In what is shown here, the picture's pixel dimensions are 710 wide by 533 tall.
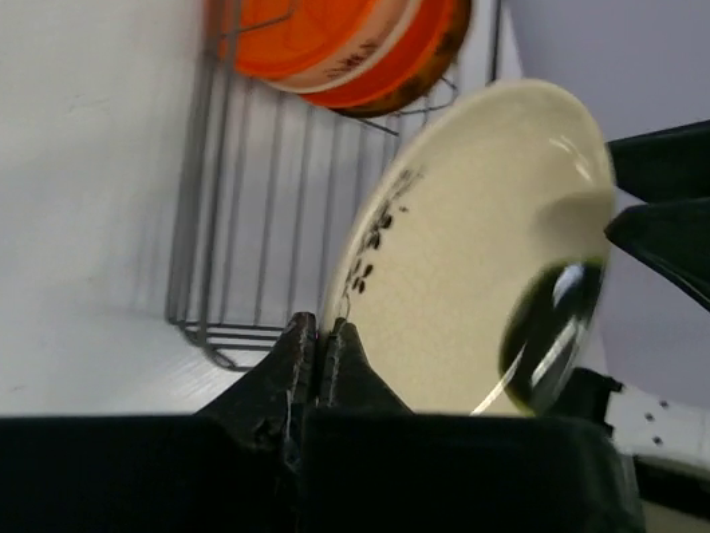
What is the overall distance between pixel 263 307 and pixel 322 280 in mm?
63

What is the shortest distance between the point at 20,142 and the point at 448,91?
0.429 meters

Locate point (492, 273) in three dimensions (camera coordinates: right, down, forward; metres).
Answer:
(0.051, 0.003, 0.196)

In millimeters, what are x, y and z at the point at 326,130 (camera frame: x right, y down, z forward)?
(-25, -118, 456)

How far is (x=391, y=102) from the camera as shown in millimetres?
397

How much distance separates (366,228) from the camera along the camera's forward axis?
133mm

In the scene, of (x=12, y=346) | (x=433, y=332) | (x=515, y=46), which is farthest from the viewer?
(x=515, y=46)

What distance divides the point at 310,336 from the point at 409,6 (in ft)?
0.927

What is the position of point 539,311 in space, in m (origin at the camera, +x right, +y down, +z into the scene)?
(0.075, 0.018, 0.213)

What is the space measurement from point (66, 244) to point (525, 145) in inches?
11.00

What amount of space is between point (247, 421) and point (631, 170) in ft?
0.600

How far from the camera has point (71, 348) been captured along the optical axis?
0.322 m

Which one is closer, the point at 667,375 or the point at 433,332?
the point at 433,332

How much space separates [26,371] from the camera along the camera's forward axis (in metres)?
0.305

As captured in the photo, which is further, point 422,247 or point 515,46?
point 515,46

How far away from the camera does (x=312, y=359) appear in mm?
116

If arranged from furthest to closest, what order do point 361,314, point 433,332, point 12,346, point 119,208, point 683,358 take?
point 683,358 > point 119,208 > point 12,346 > point 433,332 > point 361,314

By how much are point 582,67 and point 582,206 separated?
1.850 feet

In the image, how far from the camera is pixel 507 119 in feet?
0.541

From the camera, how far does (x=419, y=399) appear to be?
7.11 inches

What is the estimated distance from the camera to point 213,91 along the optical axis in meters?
0.387

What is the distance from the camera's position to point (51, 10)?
0.314 m

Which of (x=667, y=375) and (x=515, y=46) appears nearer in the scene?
(x=515, y=46)
